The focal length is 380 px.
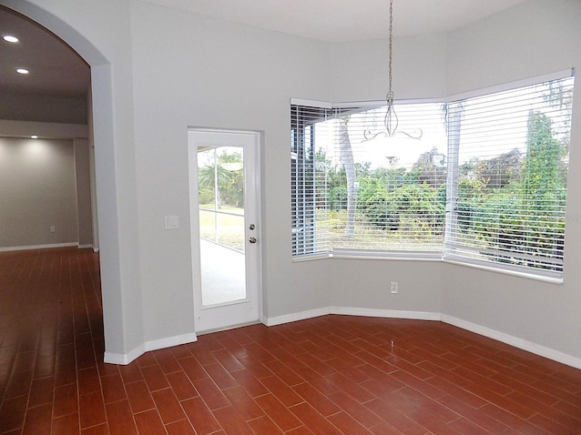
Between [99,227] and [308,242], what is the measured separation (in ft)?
7.14

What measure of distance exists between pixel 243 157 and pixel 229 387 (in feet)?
7.39

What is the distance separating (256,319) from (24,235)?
7.20 m

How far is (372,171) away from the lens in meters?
4.34

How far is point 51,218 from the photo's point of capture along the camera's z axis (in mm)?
8820

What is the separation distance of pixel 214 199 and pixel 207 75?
1219mm

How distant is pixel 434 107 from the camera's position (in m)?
4.15

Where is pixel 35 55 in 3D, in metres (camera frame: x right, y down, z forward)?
(-3.61, -2.29, 5.37)

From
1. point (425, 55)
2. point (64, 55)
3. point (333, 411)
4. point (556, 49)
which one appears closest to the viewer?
point (333, 411)

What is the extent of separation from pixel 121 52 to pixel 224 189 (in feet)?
5.06

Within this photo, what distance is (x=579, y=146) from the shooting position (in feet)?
10.0

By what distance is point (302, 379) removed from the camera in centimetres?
296

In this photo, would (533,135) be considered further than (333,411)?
Yes

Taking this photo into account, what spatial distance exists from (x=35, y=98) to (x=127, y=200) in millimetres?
6594

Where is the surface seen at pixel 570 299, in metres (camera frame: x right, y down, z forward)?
(2.33, 0.69, 3.15)

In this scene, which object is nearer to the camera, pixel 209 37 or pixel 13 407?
pixel 13 407

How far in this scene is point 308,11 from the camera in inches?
138

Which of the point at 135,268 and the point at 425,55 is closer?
the point at 135,268

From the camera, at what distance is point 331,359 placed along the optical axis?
3311 millimetres

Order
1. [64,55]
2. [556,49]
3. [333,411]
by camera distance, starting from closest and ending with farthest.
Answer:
1. [333,411]
2. [556,49]
3. [64,55]

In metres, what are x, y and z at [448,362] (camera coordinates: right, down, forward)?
(1.34, 1.24, 3.22)

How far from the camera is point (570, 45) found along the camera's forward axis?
3086mm

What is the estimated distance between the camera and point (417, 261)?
13.9 ft
